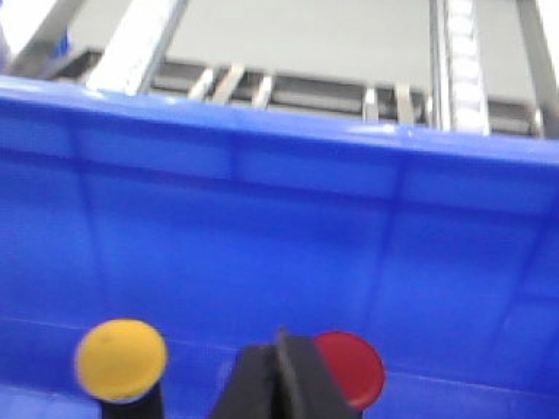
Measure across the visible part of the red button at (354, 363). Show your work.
Physical size ≈ 3.3 cm
Edges: (336, 330), (374, 399)
Size in pixels = sqrt((374 - 336)^2 + (399 - 330)^2) = 79 px
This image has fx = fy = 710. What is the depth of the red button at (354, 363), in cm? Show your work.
Depth = focal length * physical size / size in pixels = 710 * 3.3 / 79 = 29.7 cm
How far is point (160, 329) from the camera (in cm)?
38.2
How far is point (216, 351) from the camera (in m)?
0.38
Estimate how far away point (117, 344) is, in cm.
30.0
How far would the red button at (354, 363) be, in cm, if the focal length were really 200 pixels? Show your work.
Depth = focal length * physical size / size in pixels = 200 * 3.3 / 79 = 8.4 cm
